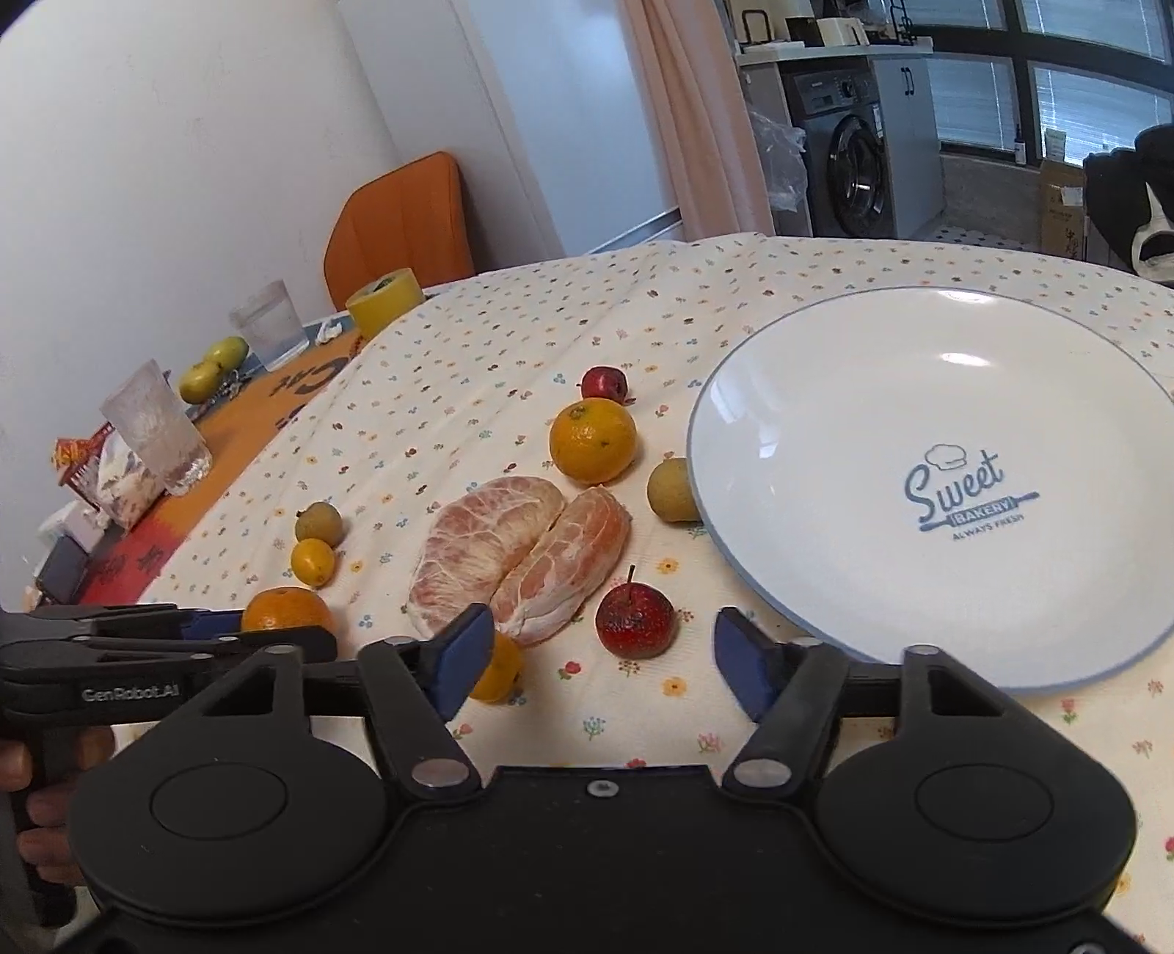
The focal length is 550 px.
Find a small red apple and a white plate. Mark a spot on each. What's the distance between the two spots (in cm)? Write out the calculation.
Small red apple: pixel (633, 617), depth ≈ 16.9 cm
White plate: pixel (943, 468), depth ≈ 18.8 cm
Offset in the image plane ≈ 13.5 cm
Depth offset = 18.8 - 16.9 = 1.9 cm
Total distance = sqrt(offset in the image plane^2 + depth offset^2) = sqrt(13.5^2 + 1.9^2) = 13.6 cm
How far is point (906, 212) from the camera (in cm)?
176.2
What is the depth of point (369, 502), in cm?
30.1
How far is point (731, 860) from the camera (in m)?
0.043
